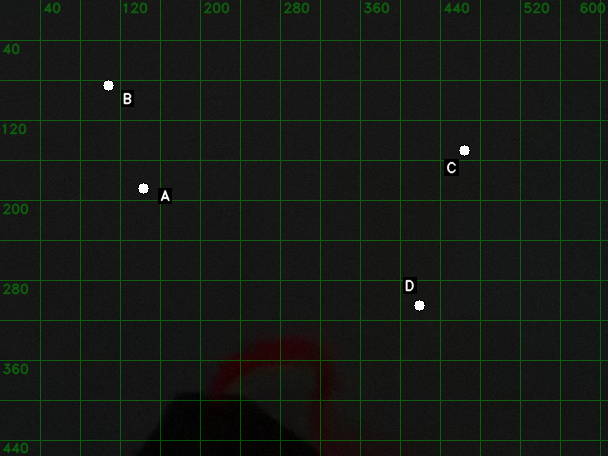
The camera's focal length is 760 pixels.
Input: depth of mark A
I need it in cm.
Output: roughly 13.2 cm
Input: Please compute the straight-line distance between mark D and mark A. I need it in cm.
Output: roughly 5.4 cm
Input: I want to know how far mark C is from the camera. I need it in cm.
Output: roughly 14.6 cm
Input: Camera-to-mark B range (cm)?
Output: roughly 13.1 cm
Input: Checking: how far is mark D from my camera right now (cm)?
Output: roughly 14.4 cm
